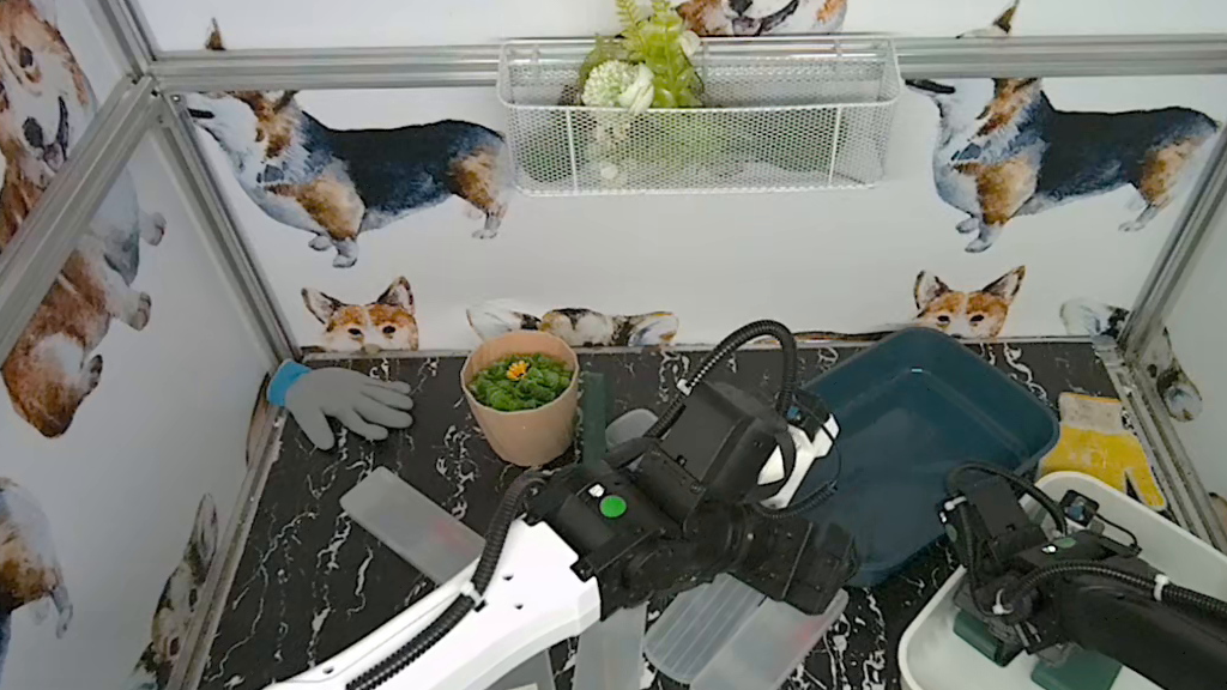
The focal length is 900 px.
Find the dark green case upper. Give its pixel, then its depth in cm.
(598, 368), 122.8 cm
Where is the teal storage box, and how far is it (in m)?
(956, 435), 1.077 m
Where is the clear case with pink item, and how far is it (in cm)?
(436, 543), 102.5 cm
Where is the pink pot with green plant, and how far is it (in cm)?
(523, 387), 103.3 cm
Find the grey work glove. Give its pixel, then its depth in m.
(324, 398), 1.186 m
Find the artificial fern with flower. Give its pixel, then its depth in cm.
(638, 88), 83.1 cm
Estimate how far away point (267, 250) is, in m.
1.134
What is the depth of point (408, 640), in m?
0.460
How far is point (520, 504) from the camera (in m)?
1.077
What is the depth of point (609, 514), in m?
0.516
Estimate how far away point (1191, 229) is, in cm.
111.1
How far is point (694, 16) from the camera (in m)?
0.941
